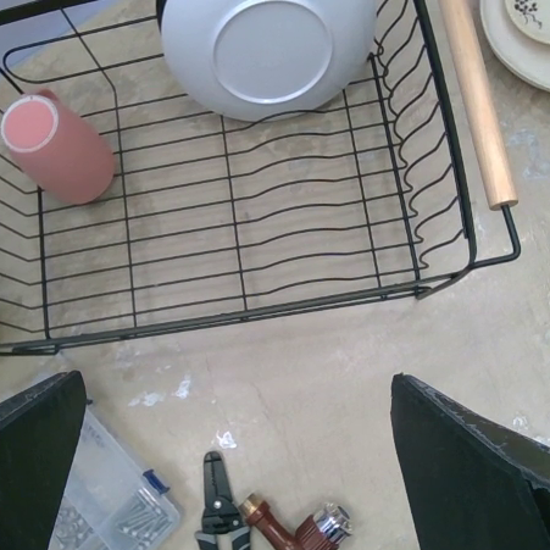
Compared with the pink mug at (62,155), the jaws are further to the right in the image.
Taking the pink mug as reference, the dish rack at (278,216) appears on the right side in the photo.
